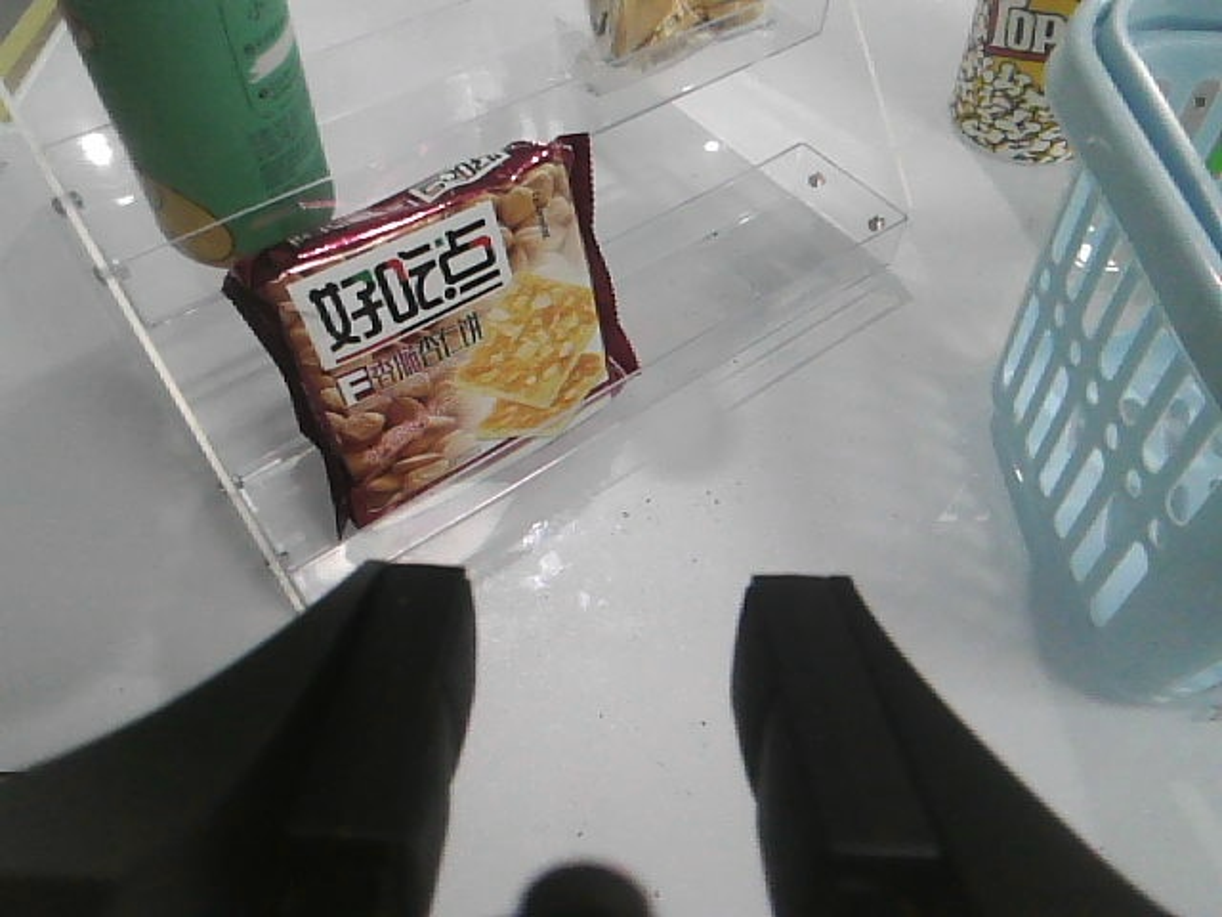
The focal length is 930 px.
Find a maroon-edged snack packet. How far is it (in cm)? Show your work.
Location: (440, 329)
Endpoints: (292, 398), (599, 251)
Apparent span = sqrt((599 - 292)^2 + (398 - 251)^2) = 340 px
Actual span: about 13.5 cm
Depth = focal length * actual span / apparent span = 930 * 13.5 / 340 = 36.9 cm
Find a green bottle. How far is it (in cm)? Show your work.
Location: (197, 77)
Endpoints: (123, 141), (301, 66)
Apparent span = sqrt((301 - 123)^2 + (141 - 66)^2) = 193 px
Actual span: about 6.3 cm
Depth = focal length * actual span / apparent span = 930 * 6.3 / 193 = 30.4 cm
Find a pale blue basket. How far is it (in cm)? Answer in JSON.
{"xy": [1110, 377], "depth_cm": 32.4}
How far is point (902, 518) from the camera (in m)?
0.409
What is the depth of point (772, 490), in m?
0.415
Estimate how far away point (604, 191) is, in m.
0.540
